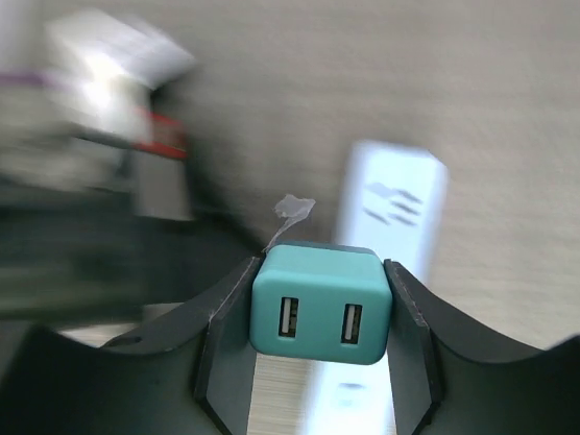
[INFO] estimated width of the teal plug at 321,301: 1.5 inches.
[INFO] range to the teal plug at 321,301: 4.4 inches.
